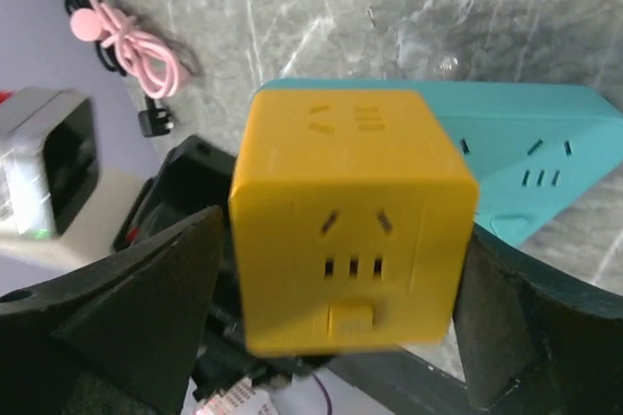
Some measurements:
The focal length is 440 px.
Query: How broad is the yellow cube? In centimetres, please.
Result: About 5.9 centimetres across.
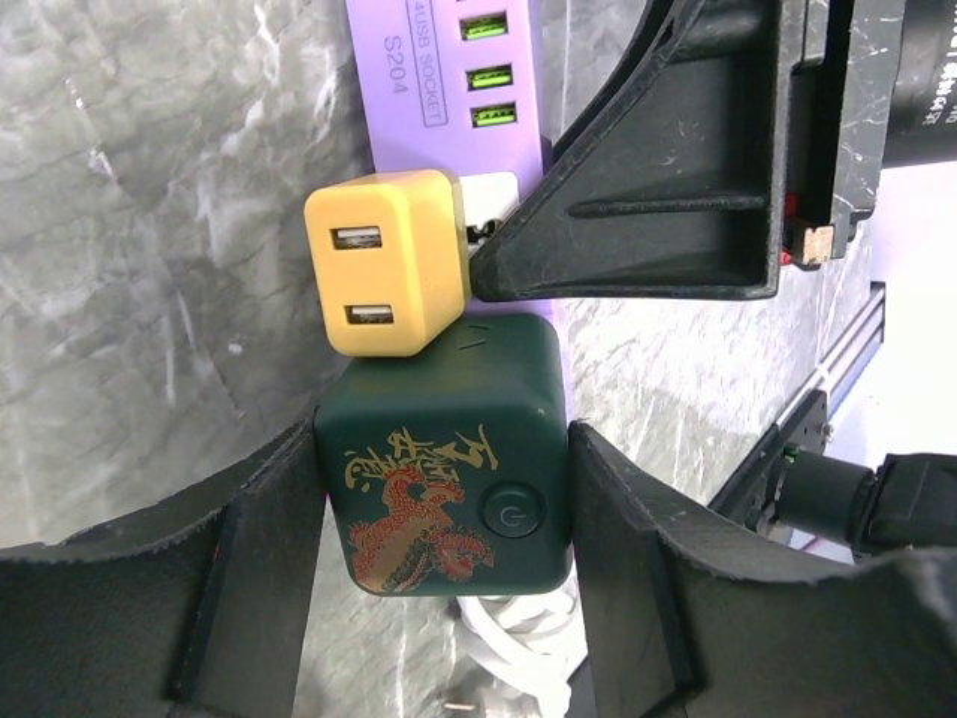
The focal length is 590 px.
Query: How broad is the dark green socket cube? In centimetres, please.
Result: About 5.4 centimetres across.
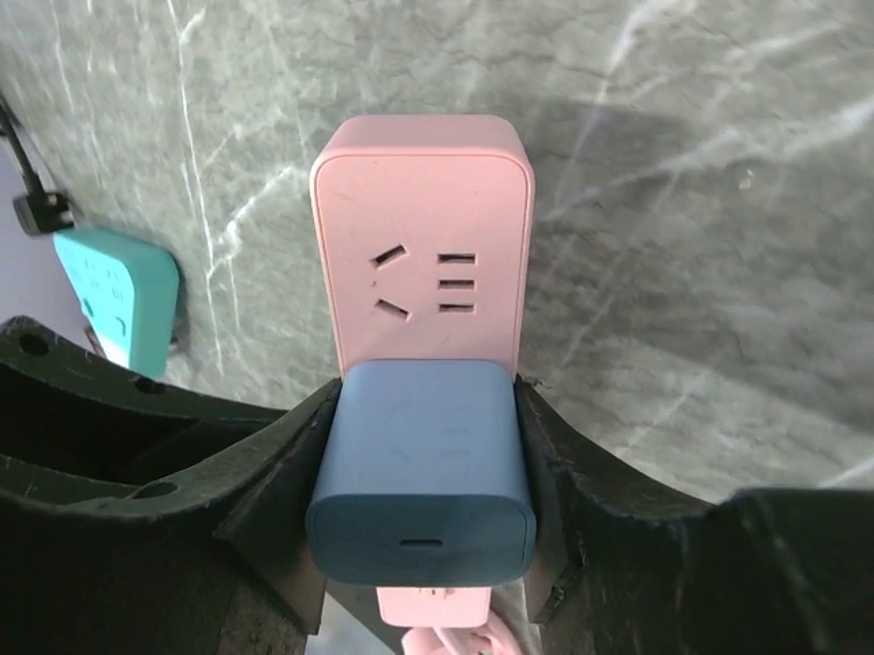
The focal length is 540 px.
Query: How broad is the socket at pixel 424,198? In centimetres, please.
Result: About 4.3 centimetres across.
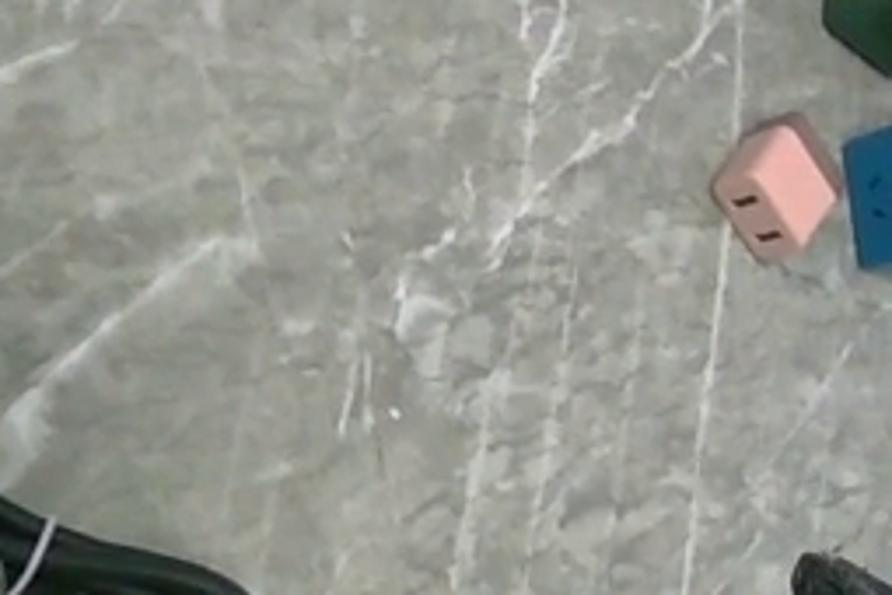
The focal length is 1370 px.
Query: How broad is the pink cube plug at pixel 774,187? In centimetres, please.
Result: About 4.7 centimetres across.
